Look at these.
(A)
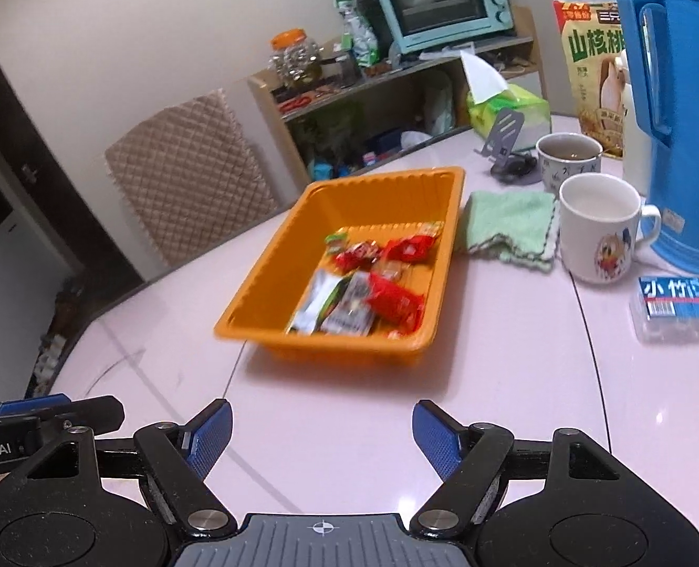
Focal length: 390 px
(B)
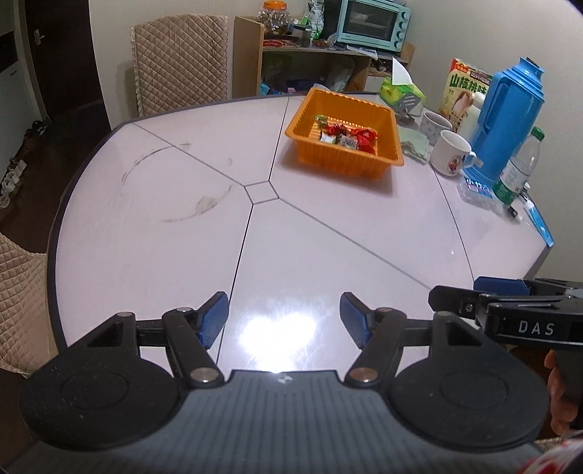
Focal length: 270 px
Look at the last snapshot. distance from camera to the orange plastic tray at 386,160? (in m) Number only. 0.430
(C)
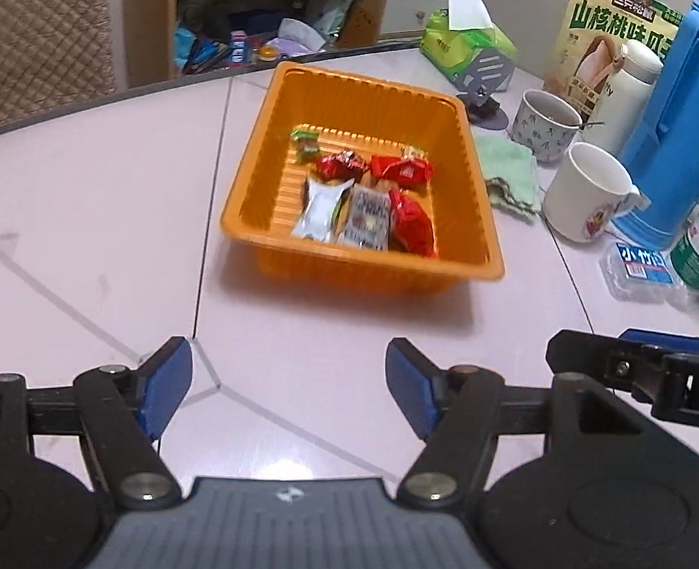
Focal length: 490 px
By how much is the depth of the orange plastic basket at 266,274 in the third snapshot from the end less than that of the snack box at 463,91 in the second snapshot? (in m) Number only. 0.168
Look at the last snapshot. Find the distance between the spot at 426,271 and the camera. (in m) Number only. 0.347
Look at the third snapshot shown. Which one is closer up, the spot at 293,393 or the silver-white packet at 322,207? spot at 293,393
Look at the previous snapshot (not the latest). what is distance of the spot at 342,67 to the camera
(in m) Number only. 1.280
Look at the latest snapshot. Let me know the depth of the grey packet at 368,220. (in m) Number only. 0.427
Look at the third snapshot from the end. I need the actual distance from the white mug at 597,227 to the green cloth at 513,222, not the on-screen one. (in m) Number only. 0.123
